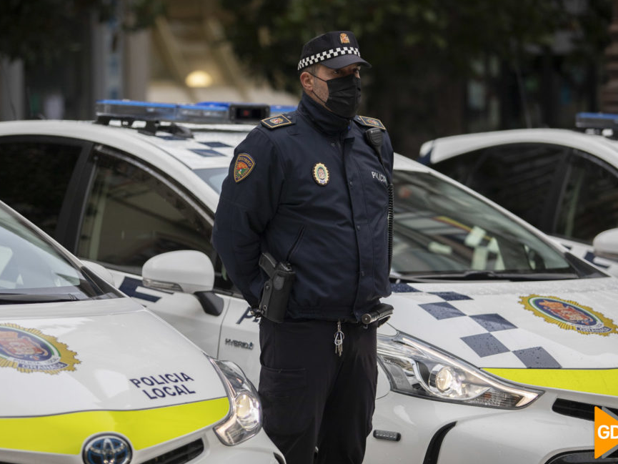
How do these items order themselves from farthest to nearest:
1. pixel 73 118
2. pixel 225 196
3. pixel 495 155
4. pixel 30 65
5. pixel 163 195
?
1. pixel 73 118
2. pixel 30 65
3. pixel 495 155
4. pixel 163 195
5. pixel 225 196

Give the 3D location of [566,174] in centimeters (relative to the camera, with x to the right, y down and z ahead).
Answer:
(142, -31, 1121)

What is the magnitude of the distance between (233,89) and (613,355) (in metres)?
31.6

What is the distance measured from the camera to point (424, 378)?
688cm

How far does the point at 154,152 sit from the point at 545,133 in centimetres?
403

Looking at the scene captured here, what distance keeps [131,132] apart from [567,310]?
2.16 metres

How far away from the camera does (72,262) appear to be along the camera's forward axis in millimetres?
6863

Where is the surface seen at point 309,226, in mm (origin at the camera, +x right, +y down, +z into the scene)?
(2, -16, 6426)

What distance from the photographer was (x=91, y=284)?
21.9 feet

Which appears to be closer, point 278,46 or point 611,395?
point 611,395

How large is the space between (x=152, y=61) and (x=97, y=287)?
2973 cm

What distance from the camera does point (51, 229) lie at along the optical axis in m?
8.81

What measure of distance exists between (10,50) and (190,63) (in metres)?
18.7

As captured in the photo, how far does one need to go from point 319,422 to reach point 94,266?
1.16m

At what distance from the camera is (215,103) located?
1007 centimetres

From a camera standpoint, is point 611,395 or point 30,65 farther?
point 30,65

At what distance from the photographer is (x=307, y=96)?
671 centimetres

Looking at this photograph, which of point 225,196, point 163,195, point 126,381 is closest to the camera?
point 126,381

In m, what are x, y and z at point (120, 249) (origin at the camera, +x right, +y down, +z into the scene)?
(-0.79, 0.07, 8.55)

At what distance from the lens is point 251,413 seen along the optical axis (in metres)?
5.96

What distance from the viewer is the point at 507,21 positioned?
2126cm

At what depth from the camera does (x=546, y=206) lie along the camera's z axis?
11.3 meters

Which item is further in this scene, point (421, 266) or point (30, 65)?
point (30, 65)
